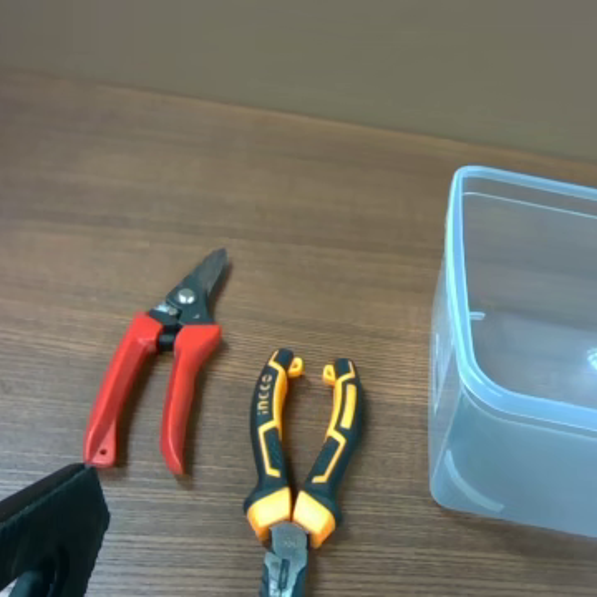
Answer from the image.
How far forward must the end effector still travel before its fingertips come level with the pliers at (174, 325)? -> around 7.8 in
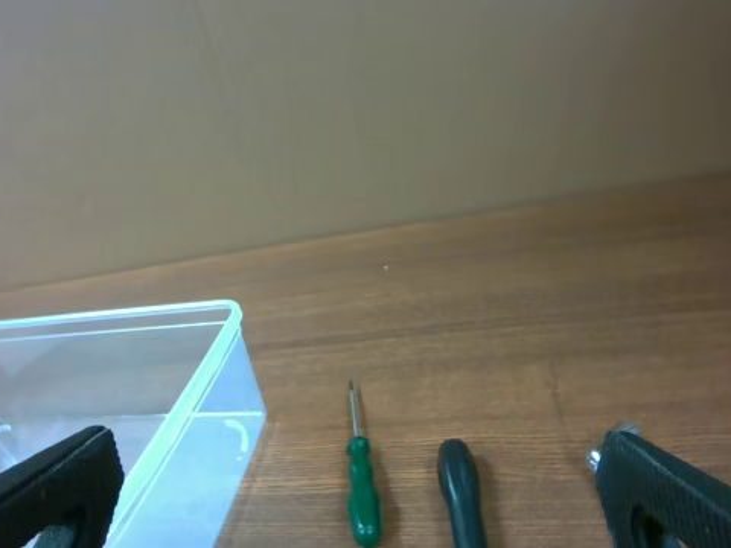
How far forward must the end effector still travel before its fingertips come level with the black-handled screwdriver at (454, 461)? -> around 5.7 in
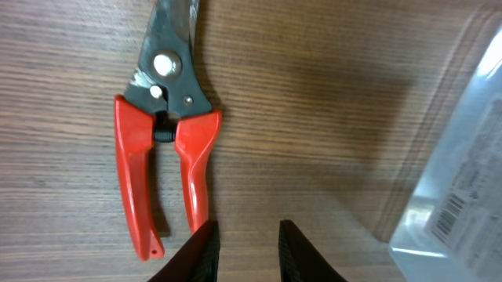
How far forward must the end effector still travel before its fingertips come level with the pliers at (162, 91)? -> around 1.8 in
